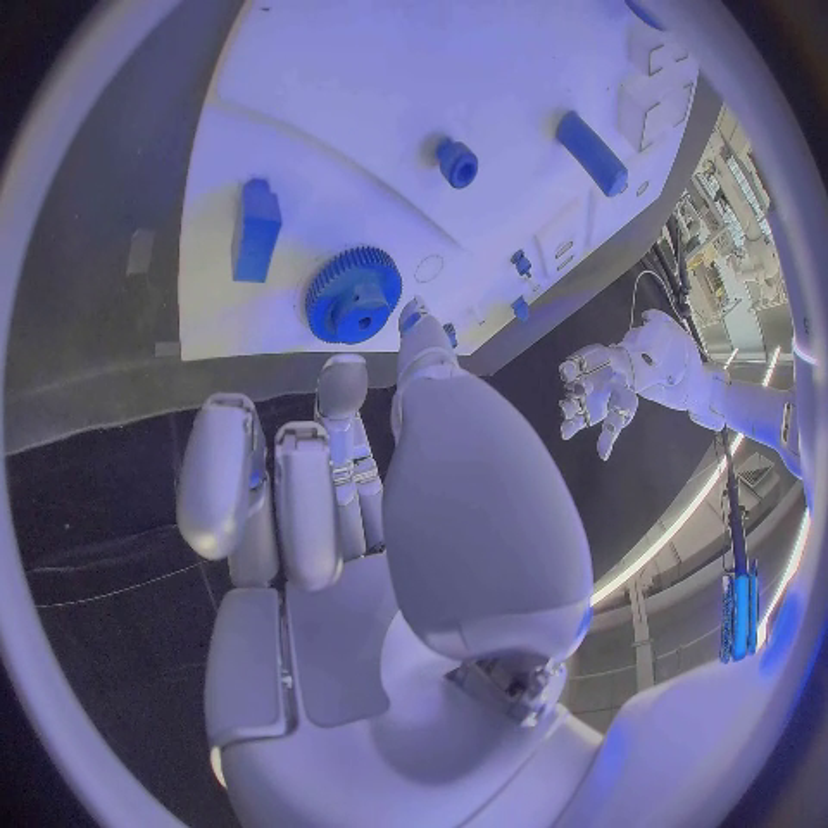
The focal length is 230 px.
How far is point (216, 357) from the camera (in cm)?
11.2
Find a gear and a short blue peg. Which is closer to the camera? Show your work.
Gear: pixel (352, 294), depth ≈ 11.5 cm
Short blue peg: pixel (457, 163), depth ≈ 6.3 cm
Compare the depths: 6.3 < 11.5
Closer to the camera: short blue peg
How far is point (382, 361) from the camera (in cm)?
25.0
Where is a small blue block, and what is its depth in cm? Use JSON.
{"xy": [256, 228], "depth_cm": 5.2}
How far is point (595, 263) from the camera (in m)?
0.288
